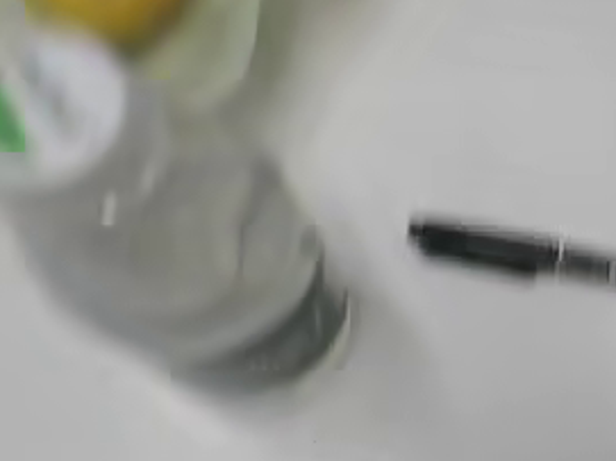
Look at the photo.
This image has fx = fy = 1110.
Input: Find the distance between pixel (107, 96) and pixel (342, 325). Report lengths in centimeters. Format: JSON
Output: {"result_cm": 14.4}
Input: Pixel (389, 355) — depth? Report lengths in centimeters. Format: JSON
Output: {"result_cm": 34.5}
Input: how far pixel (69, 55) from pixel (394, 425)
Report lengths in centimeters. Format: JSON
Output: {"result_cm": 17.6}
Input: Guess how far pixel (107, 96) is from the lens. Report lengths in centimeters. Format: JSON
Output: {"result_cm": 19.7}
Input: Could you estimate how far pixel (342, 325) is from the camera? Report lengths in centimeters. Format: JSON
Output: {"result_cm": 32.5}
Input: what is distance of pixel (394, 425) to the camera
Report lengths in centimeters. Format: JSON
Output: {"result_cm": 33.7}
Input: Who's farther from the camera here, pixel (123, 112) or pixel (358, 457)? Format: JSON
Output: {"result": "pixel (358, 457)"}
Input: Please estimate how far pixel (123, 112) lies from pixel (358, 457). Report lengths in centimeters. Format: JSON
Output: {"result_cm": 17.1}
